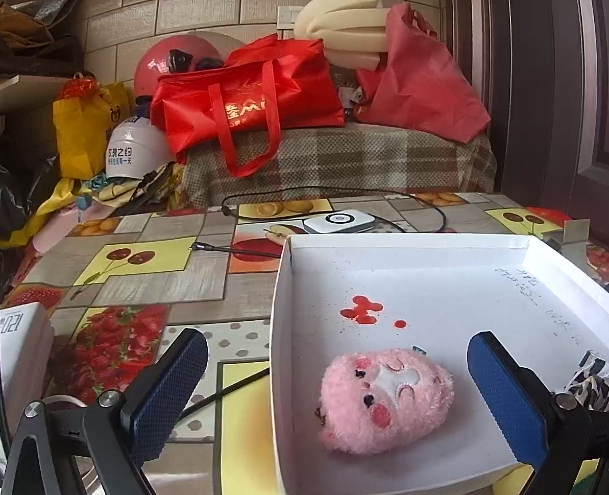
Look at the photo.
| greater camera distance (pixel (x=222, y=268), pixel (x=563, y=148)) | Pixel (x=563, y=148) |
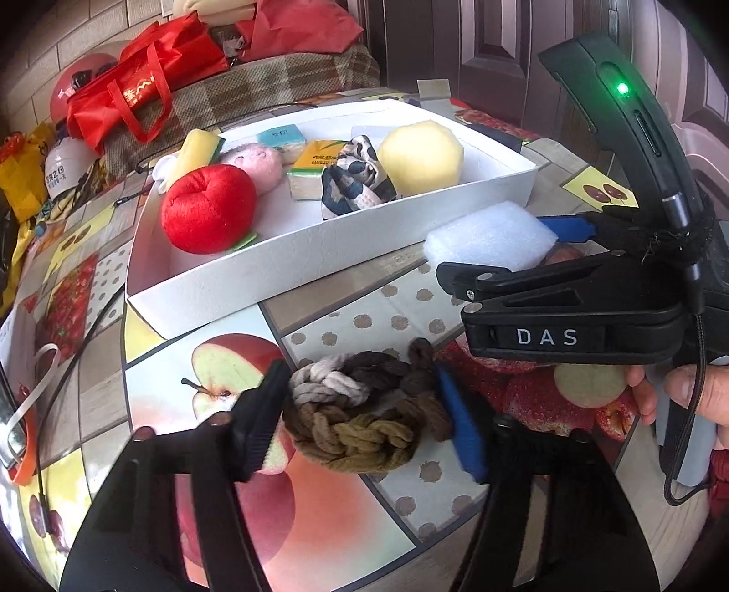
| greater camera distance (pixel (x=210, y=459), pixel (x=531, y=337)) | Pixel (x=531, y=337) |
